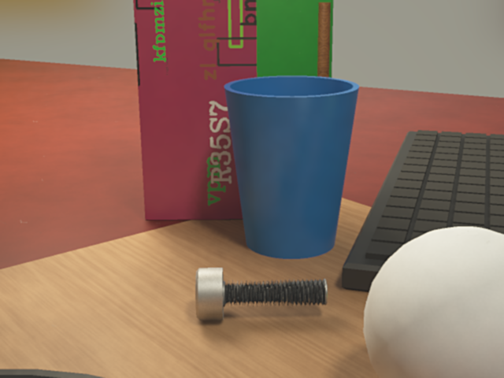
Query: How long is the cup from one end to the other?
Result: 0.106 m.
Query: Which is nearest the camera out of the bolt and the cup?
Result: The bolt.
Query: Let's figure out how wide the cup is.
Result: 0.058 m.
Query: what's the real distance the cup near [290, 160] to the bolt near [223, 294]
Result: 0.084 m.
